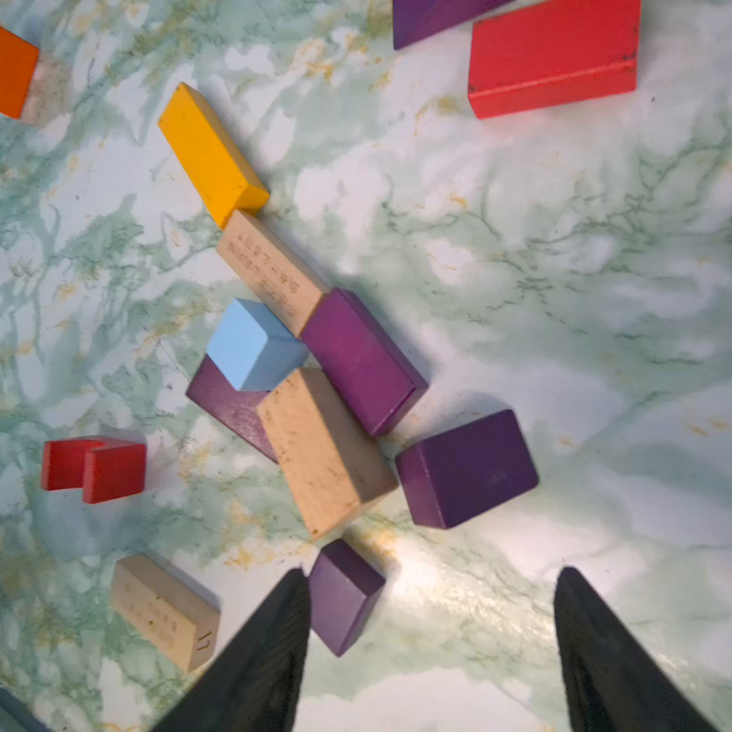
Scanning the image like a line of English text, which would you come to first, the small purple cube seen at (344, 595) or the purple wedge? The purple wedge.
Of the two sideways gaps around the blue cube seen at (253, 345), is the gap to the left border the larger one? No.
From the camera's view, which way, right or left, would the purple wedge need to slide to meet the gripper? Right.
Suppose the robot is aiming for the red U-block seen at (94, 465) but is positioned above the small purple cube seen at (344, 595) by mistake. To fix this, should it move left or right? Left.
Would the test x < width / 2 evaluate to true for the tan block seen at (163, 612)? Yes.
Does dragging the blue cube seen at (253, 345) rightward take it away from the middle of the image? No.
